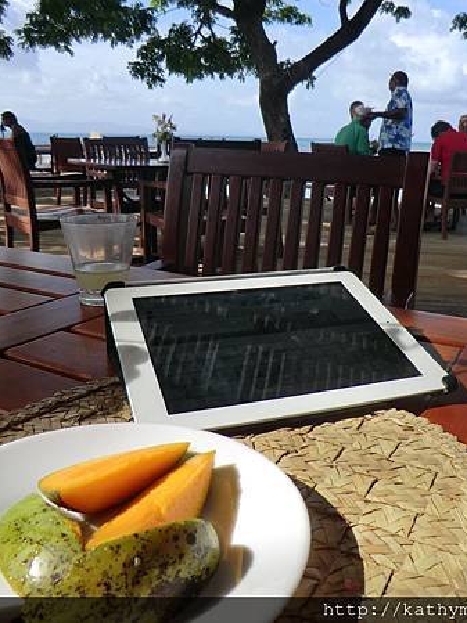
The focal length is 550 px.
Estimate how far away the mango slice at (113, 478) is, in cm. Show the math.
Edge pixels: (38, 488), (188, 450)
True size ≈ 9.4 cm
Size in the image = √((188 − 38)² + (488 − 450)²) = 155 px
Depth = focal length × true size ÷ size in the image = 550 × 9.4 ÷ 155 = 33.4 cm
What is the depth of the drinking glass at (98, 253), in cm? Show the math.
Edge pixels: (98, 212), (98, 305)
True size ≈ 14.3 cm
Size in the image = 305 − 212 = 93 px
Depth = focal length × true size ÷ size in the image = 550 × 14.3 ÷ 93 = 84.6 cm
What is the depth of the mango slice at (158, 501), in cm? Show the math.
Edge pixels: (86, 548), (213, 451)
True size ≈ 9.4 cm
Size in the image = √((213 − 86)² + (548 − 451)²) = 160 px
Depth = focal length × true size ÷ size in the image = 550 × 9.4 ÷ 160 = 32.3 cm
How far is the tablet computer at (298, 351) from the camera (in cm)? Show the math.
Edge pixels: (129, 407), (448, 370)
True size ≈ 33.0 cm
Size in the image = √((448 − 129)² + (407 − 370)²) = 321 px
Depth = focal length × true size ÷ size in the image = 550 × 33.0 ÷ 321 = 56.5 cm
